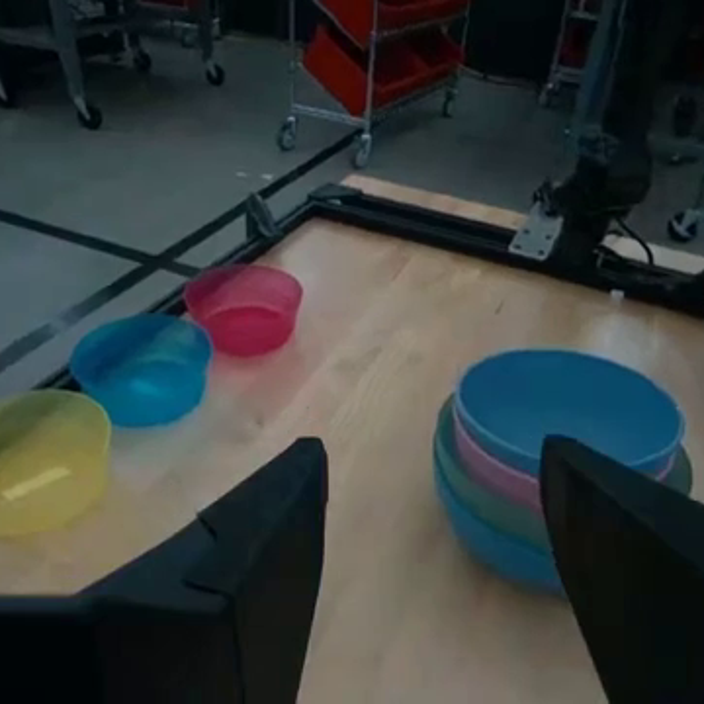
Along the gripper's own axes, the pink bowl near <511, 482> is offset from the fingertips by 0.07 m right, 0.14 m down and 0.23 m forward.
